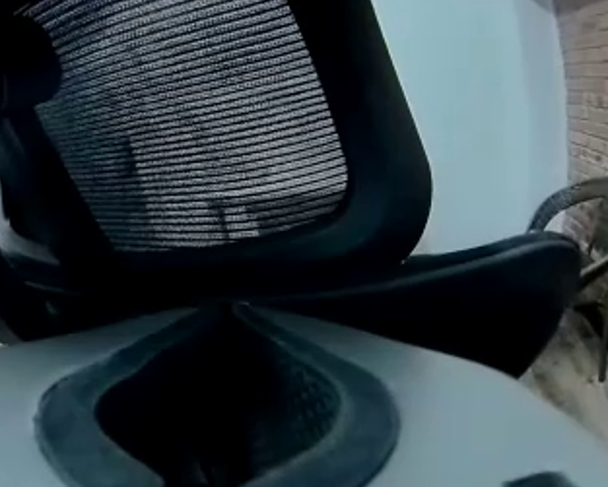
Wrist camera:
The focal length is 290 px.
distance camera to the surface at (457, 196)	160.7 cm
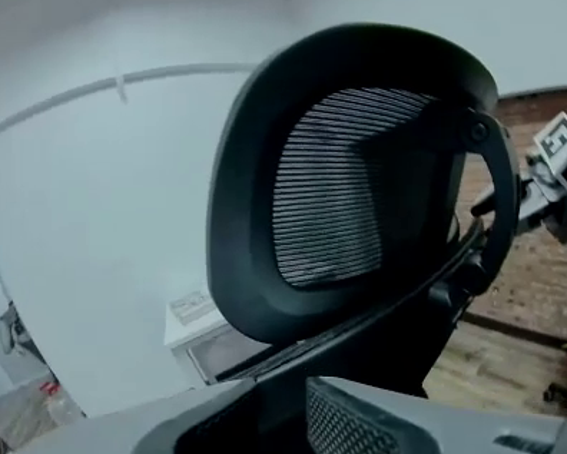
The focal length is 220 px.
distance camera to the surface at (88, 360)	89.5 cm
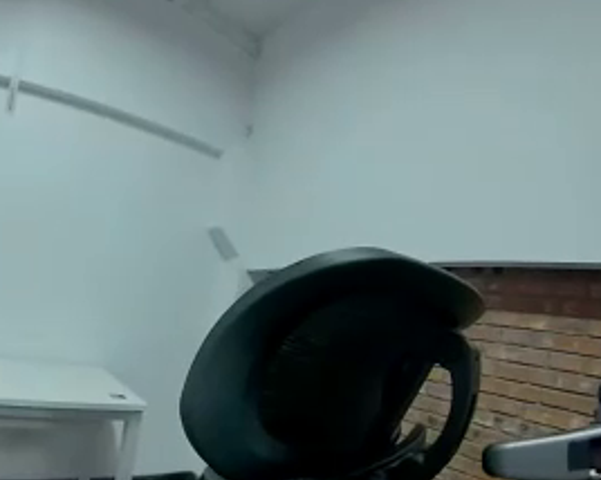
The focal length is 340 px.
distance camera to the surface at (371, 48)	185.2 cm
